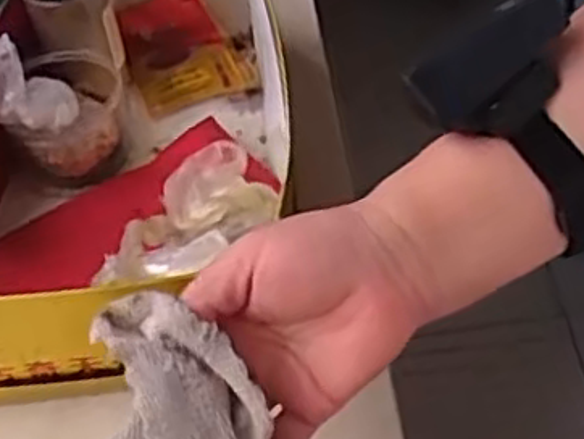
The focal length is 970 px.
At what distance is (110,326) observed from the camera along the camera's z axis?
16.01 inches

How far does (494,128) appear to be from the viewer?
1.337 ft

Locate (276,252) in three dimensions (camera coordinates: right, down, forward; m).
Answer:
(-0.007, 0.014, 0.405)

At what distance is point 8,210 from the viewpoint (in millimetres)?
618

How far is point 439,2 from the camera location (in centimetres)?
178.5

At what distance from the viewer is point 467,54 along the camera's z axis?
0.402 meters

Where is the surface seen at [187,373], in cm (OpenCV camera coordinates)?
(-4.4, 6.5, 40.2)

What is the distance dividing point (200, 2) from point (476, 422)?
0.439 m

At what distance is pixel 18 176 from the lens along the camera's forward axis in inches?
24.40

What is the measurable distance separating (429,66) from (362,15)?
1.410m

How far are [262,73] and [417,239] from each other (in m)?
0.307

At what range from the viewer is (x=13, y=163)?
617mm

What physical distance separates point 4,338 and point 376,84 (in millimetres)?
1347

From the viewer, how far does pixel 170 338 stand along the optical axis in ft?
1.322

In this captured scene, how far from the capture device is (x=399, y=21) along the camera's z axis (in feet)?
5.865

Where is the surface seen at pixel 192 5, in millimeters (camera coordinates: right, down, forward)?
(-72, -155, 703)

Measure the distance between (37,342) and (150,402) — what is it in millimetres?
120

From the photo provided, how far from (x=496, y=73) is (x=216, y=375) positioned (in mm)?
172
